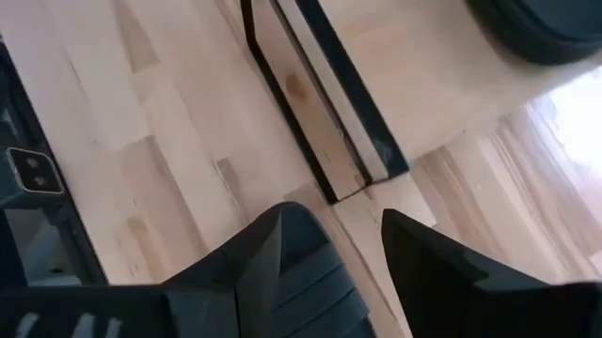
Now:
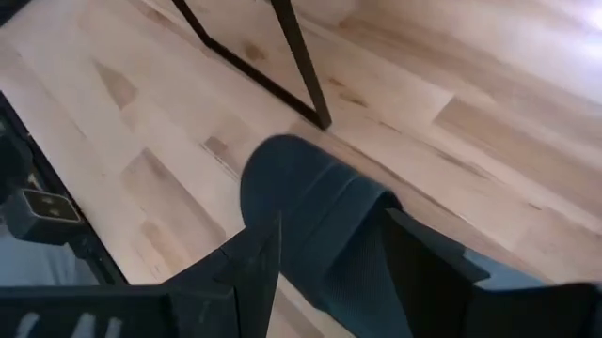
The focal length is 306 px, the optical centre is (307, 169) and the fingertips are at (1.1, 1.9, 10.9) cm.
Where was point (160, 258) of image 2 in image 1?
[142, 258]
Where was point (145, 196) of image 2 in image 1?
[139, 189]
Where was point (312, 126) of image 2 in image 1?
[321, 195]
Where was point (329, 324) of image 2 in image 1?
out of view
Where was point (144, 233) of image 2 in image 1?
[130, 227]
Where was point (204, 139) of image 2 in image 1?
[218, 158]
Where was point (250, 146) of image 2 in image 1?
[259, 189]
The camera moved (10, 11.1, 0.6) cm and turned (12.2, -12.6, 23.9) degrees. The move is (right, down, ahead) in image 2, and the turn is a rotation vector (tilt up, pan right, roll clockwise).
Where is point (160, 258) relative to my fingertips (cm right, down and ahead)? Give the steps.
Same point in image 1: (142, 258)
Lens distortion: small
Corrected for the turn = (142, 258) rotated by (-12.2, 12.6, -23.9) degrees = (270, 372)
Parallax in y = 372 − 258 = 114 px
Pixels from centre = 372 − 169 = 203 px
Depth = (focal length × move down − pixels from centre × move ahead) / parallax = (306 × 11.1 − 203 × 0.6) / 114 = (3396.6 − 121.8) / 114 = 3274.8 / 114 = 28.7 cm
Right of the camera ≈ -14.0 cm
Down from the camera ≈ 8.5 cm
From the fingertips = (right, down, depth) − fingertips = (-14.0, 8.5, 28.7) − (1.1, 1.9, 10.9) = (-15.1, 6.6, 17.8) cm
Would closing now pinch that exact spot? no
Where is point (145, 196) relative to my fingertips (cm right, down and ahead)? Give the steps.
Same point in image 1: (139, 189)
Lens distortion: small
Corrected for the turn = (139, 189) rotated by (-12.2, 12.6, -23.9) degrees = (244, 302)
Parallax in y = 302 − 196 = 106 px
Pixels from centre = 302 − 169 = 133 px
Depth = (focal length × move down − pixels from centre × move ahead) / parallax = (306 × 11.1 − 133 × 0.6) / 106 = (3396.6 − 79.8) / 106 = 3316.8 / 106 = 31.3 cm
Right of the camera = (x − centre x) × depth / focal length = (145 − 307) × 31.3 / 306 = -16.6 cm
Down from the camera = (y − centre y) × depth / focal length = (196 − 169) × 31.3 / 306 = 2.8 cm
From the fingertips = (right, down, depth) − fingertips = (-16.6, 2.8, 31.3) − (1.1, 1.9, 10.9) = (-17.7, 0.9, 20.4) cm
Would closing now pinch that exact spot? no
